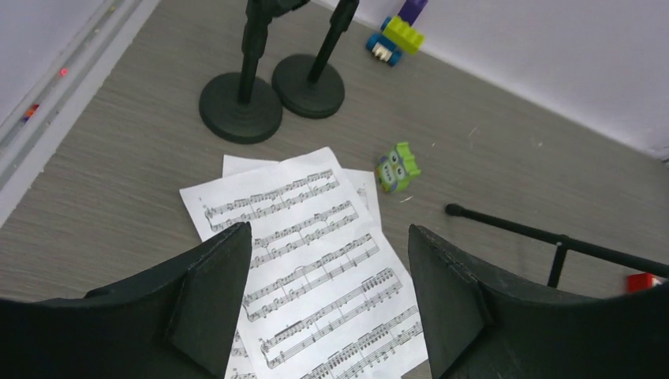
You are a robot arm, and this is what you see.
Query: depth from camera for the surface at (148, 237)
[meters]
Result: The camera is separated from the surface at (148, 237) by 0.363 m.
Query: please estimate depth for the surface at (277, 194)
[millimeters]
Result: The surface at (277, 194) has a depth from the camera of 430 mm.
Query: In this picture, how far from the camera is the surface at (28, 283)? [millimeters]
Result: From the viewpoint of this photo, the surface at (28, 283) is 313 mm away.
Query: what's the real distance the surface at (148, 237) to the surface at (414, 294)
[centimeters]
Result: Going straight from the surface at (148, 237) to the surface at (414, 294) covers 30.8 cm.
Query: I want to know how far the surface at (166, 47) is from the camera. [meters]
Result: Looking through the camera, the surface at (166, 47) is about 0.462 m away.
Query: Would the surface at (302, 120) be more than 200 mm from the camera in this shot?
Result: Yep.
